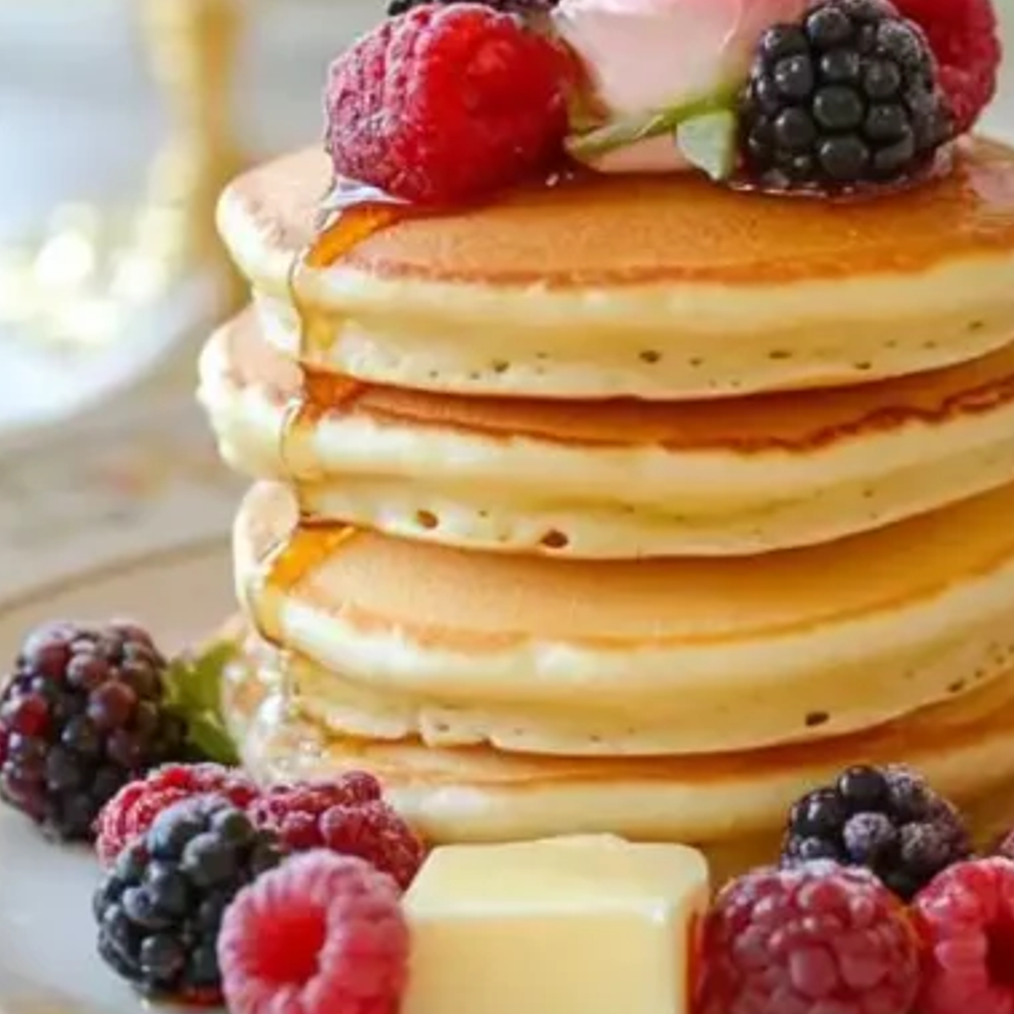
(1) I'd like to know the distance between the pat of butter seen at (552,948) and the top pancake seen at (654,279). Round it.
Solution: 8 cm
(2) I'd like to know the distance between the pancake seen at (694,782) and the surface at (416,696). Round it.
Solution: 3 cm
(3) I'd like to know the distance between the surface at (252,381) and the surface at (303,897). Round it.
Solution: 9 cm
(4) Give me the range from the camera to the pat of butter seen at (552,948). Round it.
Solution: 57 cm
(5) Tell me the distance from the camera to the pancake seen at (694,782). Round it.
Solution: 62 cm
(6) Depth of the top pancake seen at (654,279) from the viewer? Round it.
Solution: 61 cm
